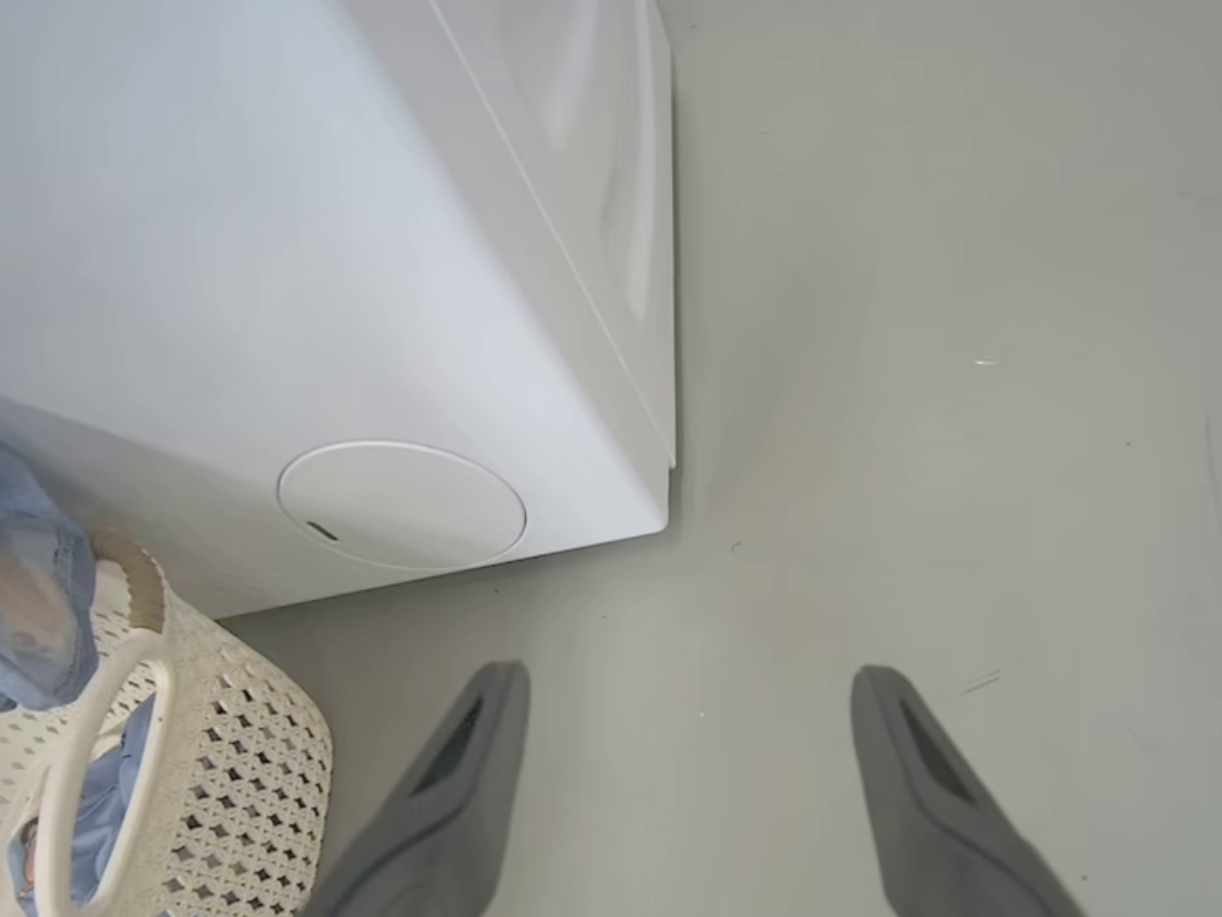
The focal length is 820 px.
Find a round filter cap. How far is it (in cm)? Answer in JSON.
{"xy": [402, 505], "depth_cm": 35.8}
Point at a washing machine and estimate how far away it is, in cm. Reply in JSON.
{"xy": [264, 256], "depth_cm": 24.0}
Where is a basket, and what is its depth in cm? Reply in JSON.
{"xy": [248, 821], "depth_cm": 33.4}
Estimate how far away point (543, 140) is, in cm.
29.6
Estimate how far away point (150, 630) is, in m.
0.298
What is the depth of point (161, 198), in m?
0.221
